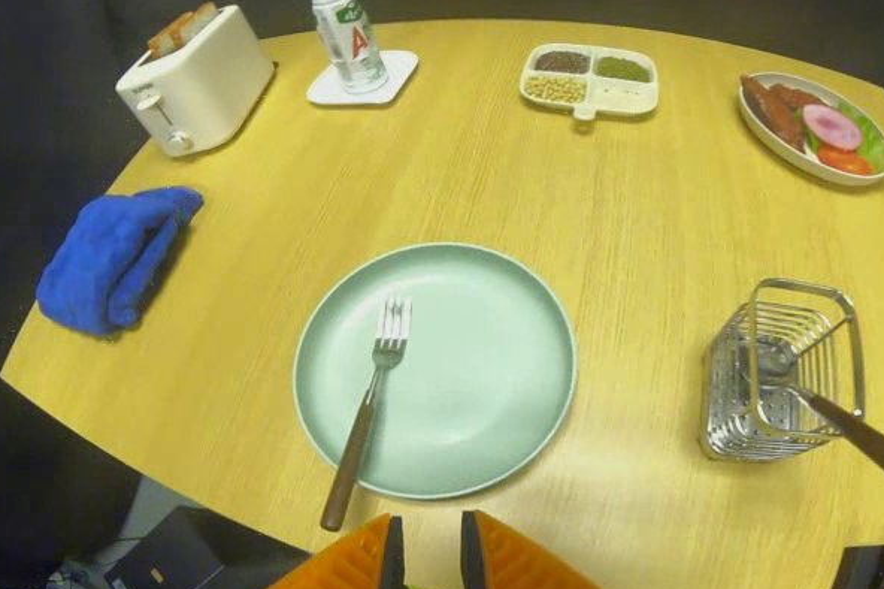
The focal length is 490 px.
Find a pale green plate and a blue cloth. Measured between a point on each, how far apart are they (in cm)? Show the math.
Pale green plate: pixel (486, 398), depth ≈ 34.1 cm
Blue cloth: pixel (117, 259), depth ≈ 42.1 cm
Offset in the image plane ≈ 38.0 cm
Depth offset = 42.1 - 34.1 = 8.0 cm
Total distance = sqrt(offset in the image plane^2 + depth offset^2) = sqrt(38.0^2 + 8.0^2) = 38.8 cm
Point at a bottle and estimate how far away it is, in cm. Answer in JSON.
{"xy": [347, 33], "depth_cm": 47.8}
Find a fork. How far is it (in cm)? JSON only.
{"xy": [366, 407], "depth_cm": 32.9}
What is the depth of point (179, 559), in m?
0.69
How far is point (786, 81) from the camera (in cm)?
41.5
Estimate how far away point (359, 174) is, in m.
0.50
